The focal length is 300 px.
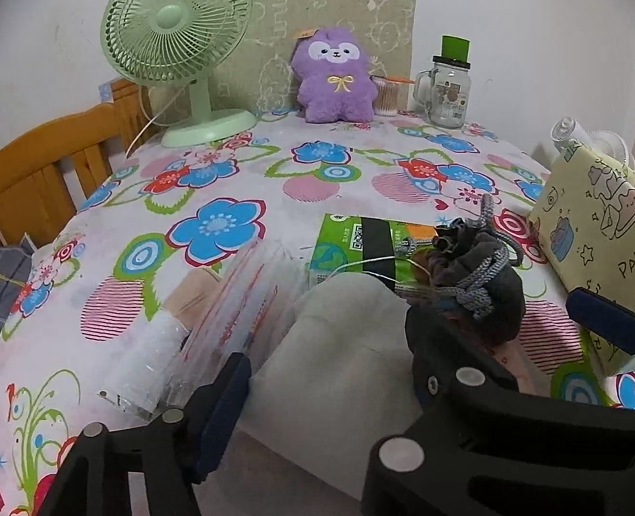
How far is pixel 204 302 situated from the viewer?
14.9cm

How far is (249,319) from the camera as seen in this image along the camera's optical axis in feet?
0.447

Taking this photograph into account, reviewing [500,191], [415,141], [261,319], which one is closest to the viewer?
[261,319]

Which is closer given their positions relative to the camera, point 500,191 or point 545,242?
point 545,242

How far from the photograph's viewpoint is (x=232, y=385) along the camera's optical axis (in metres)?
0.087

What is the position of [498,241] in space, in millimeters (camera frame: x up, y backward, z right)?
(9, -114, 80)

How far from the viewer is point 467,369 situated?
0.059 m

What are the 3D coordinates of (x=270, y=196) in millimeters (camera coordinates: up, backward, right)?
(56, -264, -43)

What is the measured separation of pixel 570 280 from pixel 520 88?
71.1cm

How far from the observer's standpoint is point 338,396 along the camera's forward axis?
9.7 cm

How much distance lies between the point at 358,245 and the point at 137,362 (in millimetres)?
132

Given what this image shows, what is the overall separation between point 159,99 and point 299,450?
0.672m

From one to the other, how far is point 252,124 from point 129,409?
47.3 centimetres

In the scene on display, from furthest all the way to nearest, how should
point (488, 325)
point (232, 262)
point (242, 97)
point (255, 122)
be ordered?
point (242, 97)
point (255, 122)
point (232, 262)
point (488, 325)

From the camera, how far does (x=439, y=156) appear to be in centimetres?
35.7

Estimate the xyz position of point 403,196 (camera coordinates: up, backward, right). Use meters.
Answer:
(0.058, -0.262, 0.079)

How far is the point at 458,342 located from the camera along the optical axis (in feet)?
0.238

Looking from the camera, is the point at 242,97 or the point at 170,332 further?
the point at 242,97

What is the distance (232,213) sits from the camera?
0.244 meters

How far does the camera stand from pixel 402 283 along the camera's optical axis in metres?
0.148

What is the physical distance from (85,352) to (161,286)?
2.78 inches

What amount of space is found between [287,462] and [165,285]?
0.137 metres
